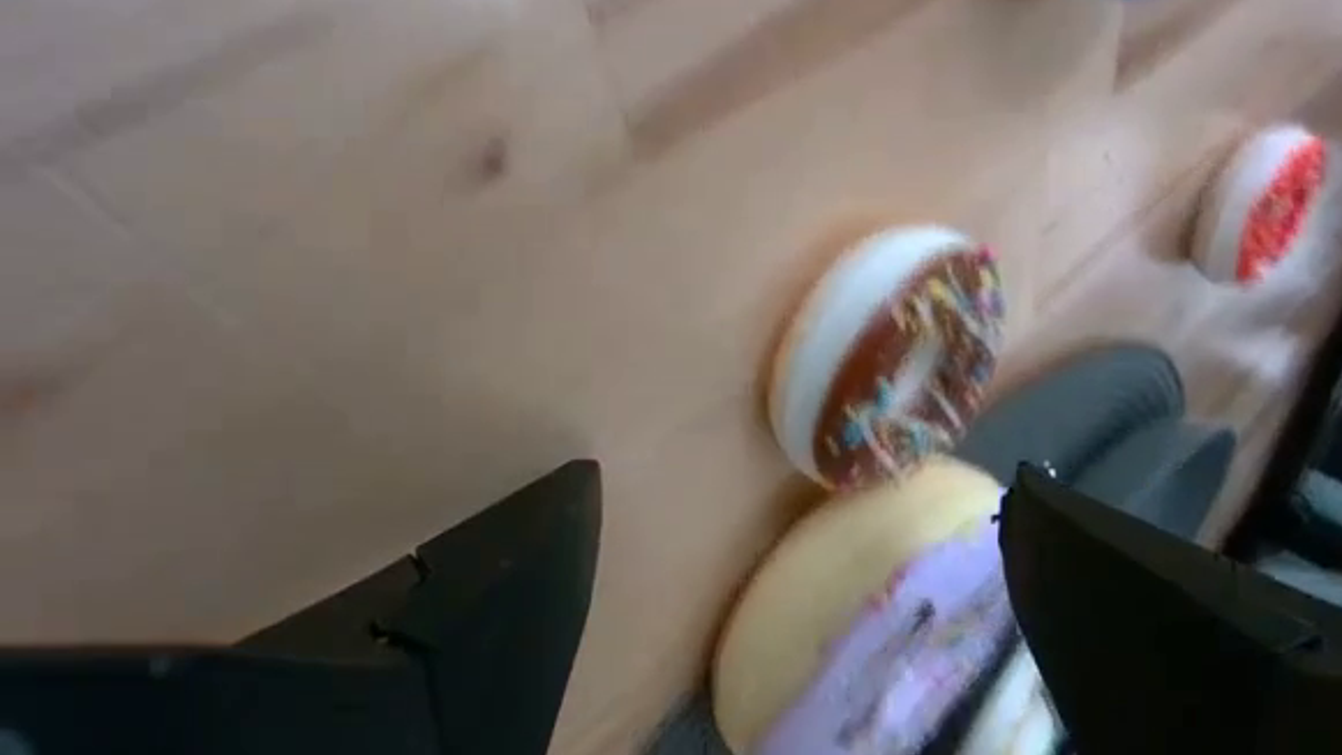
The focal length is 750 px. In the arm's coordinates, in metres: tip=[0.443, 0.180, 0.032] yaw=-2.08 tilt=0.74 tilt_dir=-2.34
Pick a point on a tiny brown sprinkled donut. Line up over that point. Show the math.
Tiny brown sprinkled donut: at (890, 356)
Where the gripper would land: (718, 440)
Error right in the picture ~ 0.019 m
Error up in the picture ~ 0.017 m
Picture right, in the arm's axes = (cos(yaw), sin(yaw)) = (cos(-2.08), sin(-2.08)) = (-0.487, -0.873)
Picture up, in the arm's axes = (-sin(yaw), cos(yaw)) = (0.873, -0.487)
Move = error right * picture right + error up * picture up = 0.019 * (-0.487, -0.873) + 0.017 * (0.873, -0.487) = (0.006, -0.025) m
Target = tip + move = (0.443, 0.180) + (0.006, -0.025) = (0.449, 0.155) m
Length of the move = sqrt(0.006**2 + (-0.025)**2) = 0.026 m
Lined up already (within 0.02 m)? 0.026 >= 0.02, so no
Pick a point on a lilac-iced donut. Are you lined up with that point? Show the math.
Lilac-iced donut: at (878, 643)
Where the gripper would land: (718, 440)
Error right in the picture ~ 0.013 m
Error up in the picture ~ -0.035 m
Picture right, in the arm's axes = (cos(yaw), sin(yaw)) = (cos(-2.08), sin(-2.08)) = (-0.487, -0.873)
Picture up, in the arm's axes = (-sin(yaw), cos(yaw)) = (0.873, -0.487)
Move = error right * picture right + error up * picture up = 0.013 * (-0.487, -0.873) + (-0.035) * (0.873, -0.487) = (-0.037, 0.006) m
Target = tip + move = (0.443, 0.180) + (-0.037, 0.006) = (0.406, 0.186) m
Length of the move = sqrt((-0.037)**2 + 0.006**2) = 0.037 m
Lined up (within 0.02 m)? 0.037 >= 0.02, so no
